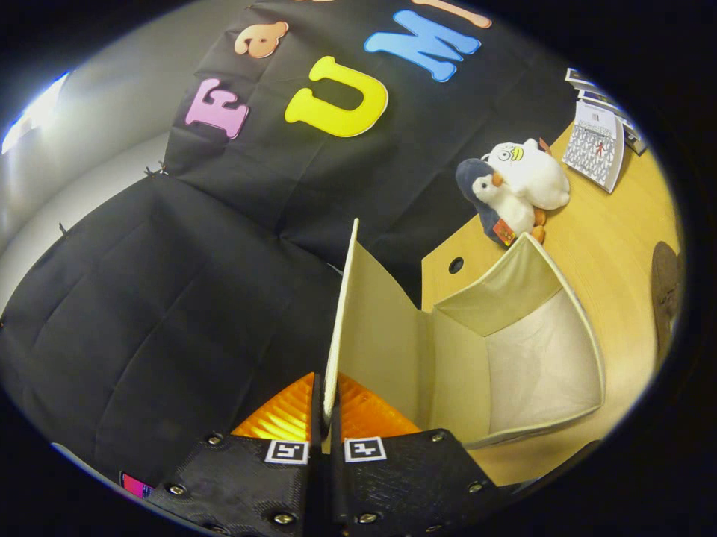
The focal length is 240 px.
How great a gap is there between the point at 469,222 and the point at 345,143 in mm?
486

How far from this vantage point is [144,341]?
466 mm

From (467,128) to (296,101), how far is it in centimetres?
56.0

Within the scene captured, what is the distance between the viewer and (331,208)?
0.873 meters

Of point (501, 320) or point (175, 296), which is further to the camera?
point (175, 296)

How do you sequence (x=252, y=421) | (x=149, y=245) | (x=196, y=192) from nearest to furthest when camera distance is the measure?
(x=252, y=421)
(x=149, y=245)
(x=196, y=192)

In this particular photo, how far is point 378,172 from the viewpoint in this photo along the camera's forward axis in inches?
29.77

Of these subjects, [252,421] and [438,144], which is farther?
[438,144]

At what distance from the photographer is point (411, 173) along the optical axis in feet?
2.413

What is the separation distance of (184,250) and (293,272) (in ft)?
1.357

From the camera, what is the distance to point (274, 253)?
89.2 cm

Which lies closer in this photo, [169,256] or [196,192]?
[169,256]

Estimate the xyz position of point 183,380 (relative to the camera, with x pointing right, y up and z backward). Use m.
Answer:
(-0.469, -0.353, -0.477)

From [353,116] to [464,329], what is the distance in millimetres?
740

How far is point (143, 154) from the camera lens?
51.68 inches

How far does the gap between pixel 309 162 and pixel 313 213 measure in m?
0.226

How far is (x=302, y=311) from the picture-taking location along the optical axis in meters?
0.812

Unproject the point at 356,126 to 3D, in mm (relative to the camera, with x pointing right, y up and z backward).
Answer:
(12, 521, -662)

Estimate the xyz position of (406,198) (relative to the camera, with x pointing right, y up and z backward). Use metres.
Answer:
(0.169, 0.274, -0.795)

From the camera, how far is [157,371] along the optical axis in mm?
444

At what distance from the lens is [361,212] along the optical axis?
2.828ft

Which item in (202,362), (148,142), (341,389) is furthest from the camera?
(148,142)

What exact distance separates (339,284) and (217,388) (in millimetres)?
622
